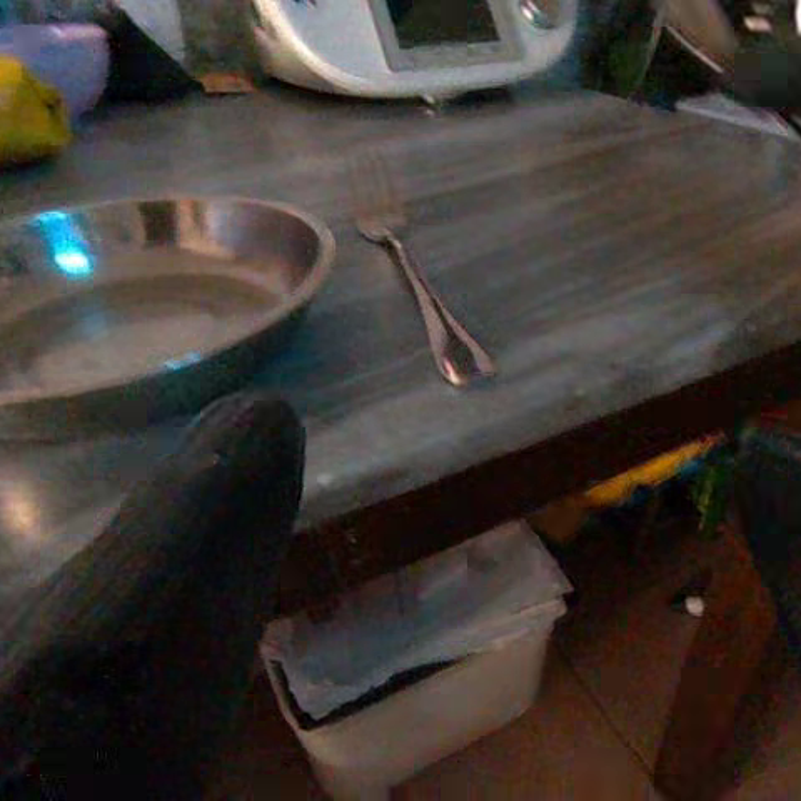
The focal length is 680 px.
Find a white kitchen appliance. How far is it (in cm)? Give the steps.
Position in the image: (369, 49)
Opposite edges: (259, 50), (564, 50)
Span in the image = 564 - 259 = 305 px
Actual span ≈ 25.9 cm
Depth = focal length × actual span / span in the image = 680 × 25.9 / 305 = 57.7 cm
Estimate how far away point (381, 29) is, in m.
0.532
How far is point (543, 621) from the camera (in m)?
0.735
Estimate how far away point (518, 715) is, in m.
0.865
